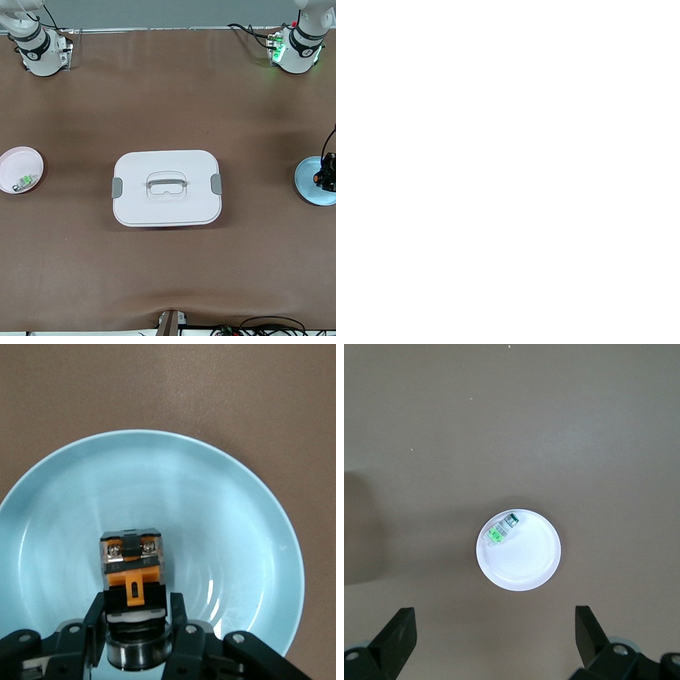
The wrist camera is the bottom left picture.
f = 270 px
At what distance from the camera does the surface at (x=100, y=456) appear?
15.4 cm
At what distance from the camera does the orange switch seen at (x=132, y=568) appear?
13.1 cm
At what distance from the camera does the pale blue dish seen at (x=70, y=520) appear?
16.5 cm
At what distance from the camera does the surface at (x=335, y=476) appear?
16.5 cm
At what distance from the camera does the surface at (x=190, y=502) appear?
16.3 cm
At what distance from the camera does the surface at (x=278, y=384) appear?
15.5 cm
